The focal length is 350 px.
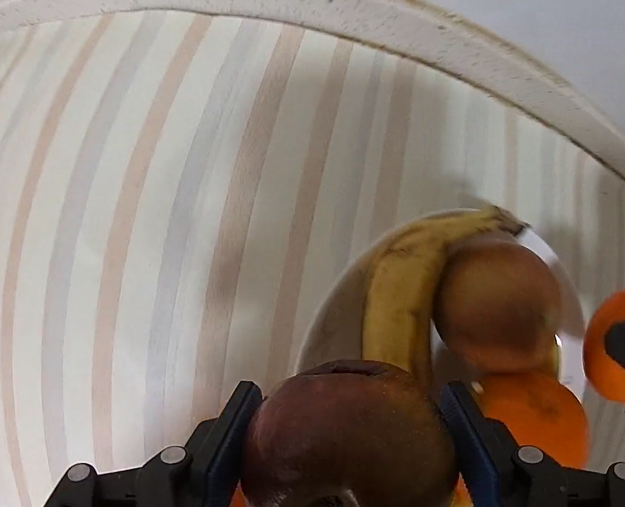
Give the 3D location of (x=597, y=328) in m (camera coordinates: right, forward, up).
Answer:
(0.138, 0.123, -0.033)

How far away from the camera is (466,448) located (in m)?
0.076

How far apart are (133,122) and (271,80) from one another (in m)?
0.088

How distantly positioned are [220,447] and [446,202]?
19.0 centimetres

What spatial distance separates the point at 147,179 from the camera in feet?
0.581

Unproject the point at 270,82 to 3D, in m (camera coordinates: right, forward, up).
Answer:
(-0.028, 0.195, 0.106)

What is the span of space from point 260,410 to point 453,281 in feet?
0.321

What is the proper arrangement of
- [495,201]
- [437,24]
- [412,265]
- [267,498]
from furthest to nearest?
[495,201] → [437,24] → [412,265] → [267,498]

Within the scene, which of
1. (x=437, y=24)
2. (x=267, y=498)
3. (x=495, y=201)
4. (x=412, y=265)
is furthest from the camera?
(x=495, y=201)

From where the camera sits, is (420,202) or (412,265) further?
(420,202)

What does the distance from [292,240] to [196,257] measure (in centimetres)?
5.2

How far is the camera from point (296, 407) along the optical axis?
80 mm

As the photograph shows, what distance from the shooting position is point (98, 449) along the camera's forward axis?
153mm

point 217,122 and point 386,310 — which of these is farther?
point 217,122

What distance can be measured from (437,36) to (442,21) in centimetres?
1.3

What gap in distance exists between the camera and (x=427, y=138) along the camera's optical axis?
21.0 cm

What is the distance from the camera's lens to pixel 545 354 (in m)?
0.126

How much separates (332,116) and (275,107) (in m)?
0.035

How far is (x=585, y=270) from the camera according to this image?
22.9 centimetres

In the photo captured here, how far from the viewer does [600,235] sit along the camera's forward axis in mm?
237

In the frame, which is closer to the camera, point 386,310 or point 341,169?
point 386,310

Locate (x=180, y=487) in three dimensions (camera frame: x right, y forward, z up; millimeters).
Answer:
(-32, 62, -52)

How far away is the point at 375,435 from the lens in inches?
2.86
